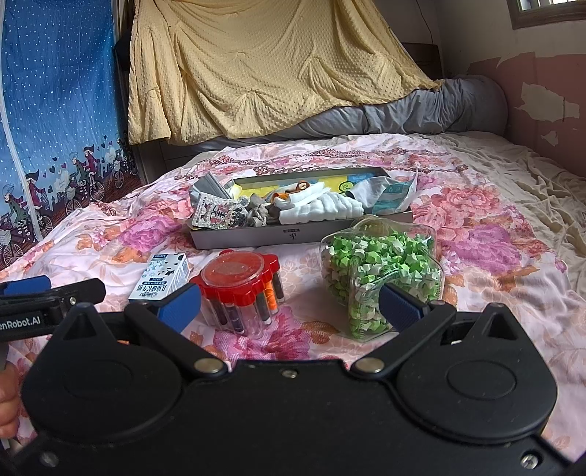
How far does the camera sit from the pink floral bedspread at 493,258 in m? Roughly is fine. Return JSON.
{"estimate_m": 0.29}
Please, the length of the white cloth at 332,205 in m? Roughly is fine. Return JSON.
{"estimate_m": 0.10}
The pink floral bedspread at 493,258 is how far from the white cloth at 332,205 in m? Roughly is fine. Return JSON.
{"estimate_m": 0.23}
